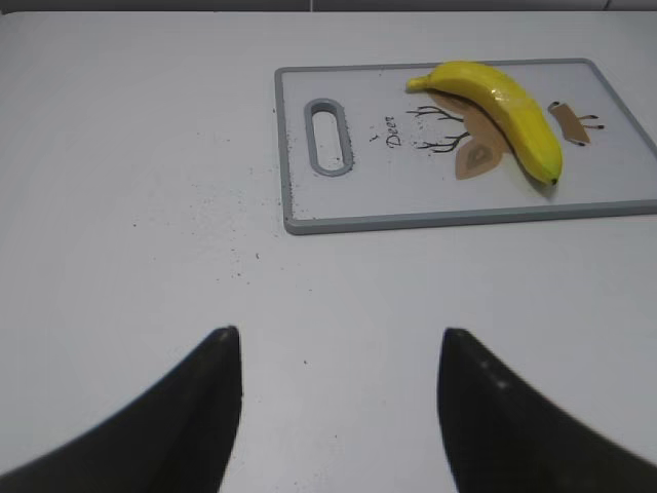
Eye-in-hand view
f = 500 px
the banana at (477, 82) horizontal offset from tool tip:
right 14 cm
forward reach from the gripper tips to the banana:
41 cm
Up/down to aim the fingers at the banana (camera frame):
up
